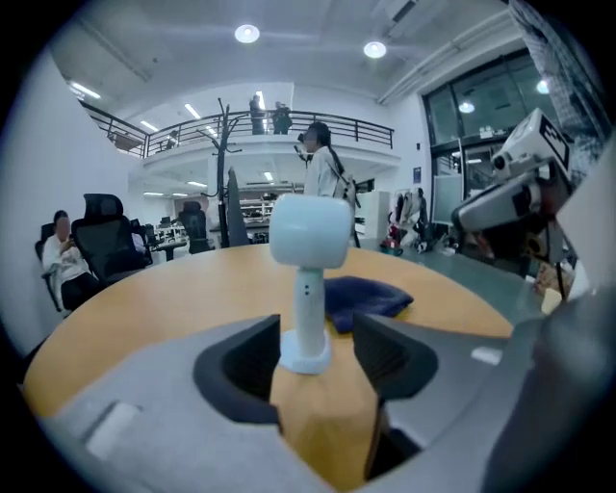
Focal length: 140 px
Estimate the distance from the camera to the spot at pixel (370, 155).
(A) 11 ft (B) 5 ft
A

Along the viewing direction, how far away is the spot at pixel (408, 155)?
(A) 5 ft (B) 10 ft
B

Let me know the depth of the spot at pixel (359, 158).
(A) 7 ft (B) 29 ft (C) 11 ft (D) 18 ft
C

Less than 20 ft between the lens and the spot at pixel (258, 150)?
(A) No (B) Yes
B

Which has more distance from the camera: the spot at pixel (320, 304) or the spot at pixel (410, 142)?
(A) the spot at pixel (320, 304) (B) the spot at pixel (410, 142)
B

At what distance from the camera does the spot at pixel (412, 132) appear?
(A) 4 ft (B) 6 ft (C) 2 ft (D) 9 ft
D

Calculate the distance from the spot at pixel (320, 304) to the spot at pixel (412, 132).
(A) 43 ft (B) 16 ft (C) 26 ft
B

